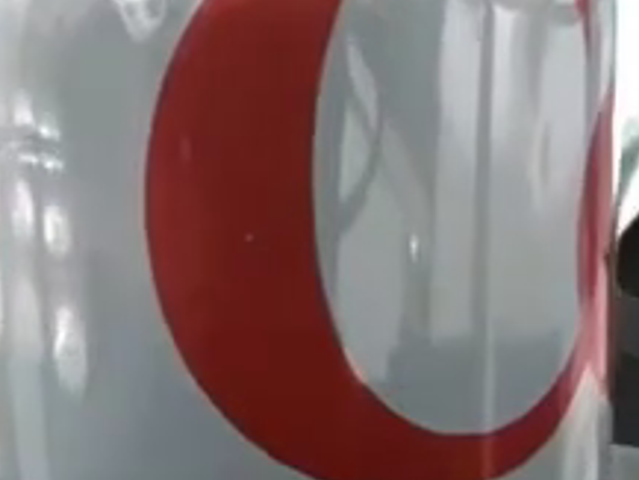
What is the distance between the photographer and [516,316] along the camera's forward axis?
0.077 m

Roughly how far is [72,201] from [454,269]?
2.9cm

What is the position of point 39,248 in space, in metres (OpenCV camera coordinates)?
(-0.022, 0.000, 0.073)

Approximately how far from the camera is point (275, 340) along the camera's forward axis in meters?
0.071

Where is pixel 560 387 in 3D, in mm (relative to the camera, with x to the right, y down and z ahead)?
(18, 12, 80)

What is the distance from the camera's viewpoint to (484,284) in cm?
7.5

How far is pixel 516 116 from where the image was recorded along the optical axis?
7.5 cm

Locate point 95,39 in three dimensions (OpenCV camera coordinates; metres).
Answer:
(-0.016, -0.015, 0.070)

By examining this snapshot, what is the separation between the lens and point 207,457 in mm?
72

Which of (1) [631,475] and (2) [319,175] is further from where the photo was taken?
(1) [631,475]

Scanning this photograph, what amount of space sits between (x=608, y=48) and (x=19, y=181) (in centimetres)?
4.6

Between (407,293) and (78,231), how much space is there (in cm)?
2.5

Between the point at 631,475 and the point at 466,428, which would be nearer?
the point at 466,428

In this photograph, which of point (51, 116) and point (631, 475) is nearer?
point (51, 116)

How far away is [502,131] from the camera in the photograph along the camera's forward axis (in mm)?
74

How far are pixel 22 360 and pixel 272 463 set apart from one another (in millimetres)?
22

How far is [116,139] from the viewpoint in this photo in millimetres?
70

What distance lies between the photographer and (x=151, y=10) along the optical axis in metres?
0.069

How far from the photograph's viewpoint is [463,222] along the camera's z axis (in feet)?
0.241

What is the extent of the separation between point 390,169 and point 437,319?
0.038 feet
